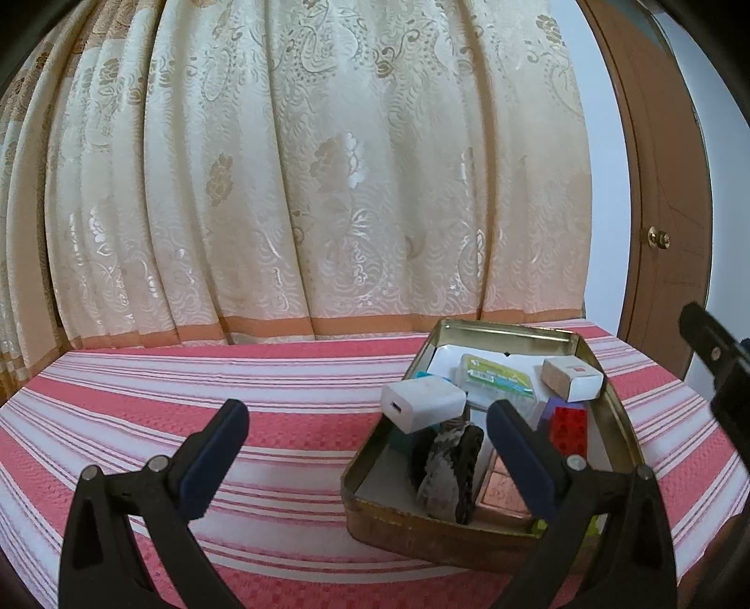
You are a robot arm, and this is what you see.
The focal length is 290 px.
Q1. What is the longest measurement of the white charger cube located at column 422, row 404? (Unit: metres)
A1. 0.055 metres

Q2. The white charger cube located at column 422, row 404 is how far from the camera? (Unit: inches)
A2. 6.6 inches

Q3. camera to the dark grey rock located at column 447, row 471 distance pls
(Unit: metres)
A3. 0.152 metres

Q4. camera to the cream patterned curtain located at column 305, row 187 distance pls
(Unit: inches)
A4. 14.6 inches

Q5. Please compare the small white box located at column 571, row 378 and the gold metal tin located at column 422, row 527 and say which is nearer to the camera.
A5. the gold metal tin

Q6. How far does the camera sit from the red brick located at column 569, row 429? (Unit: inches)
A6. 6.6 inches

